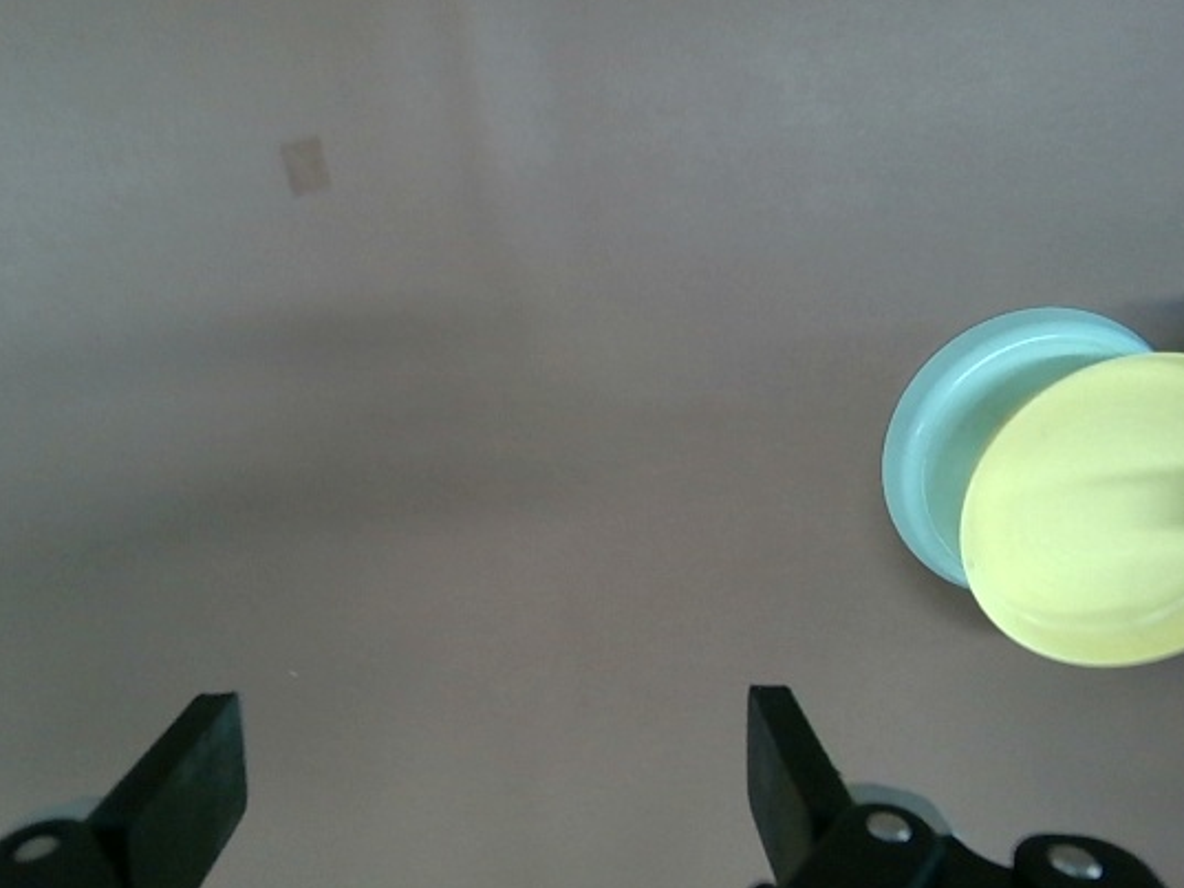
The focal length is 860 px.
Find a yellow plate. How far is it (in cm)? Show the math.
Position in the image: (1107, 505)
Edges: (1105, 362), (1105, 664)
Apparent size = 664 - 362 = 302 px
Real size ≈ 15.9 cm
Depth = focal length · real size / apparent size = 860 · 15.9 / 302 = 45.3 cm
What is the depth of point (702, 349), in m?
0.50
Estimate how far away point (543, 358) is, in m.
0.50
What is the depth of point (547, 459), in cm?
51.5
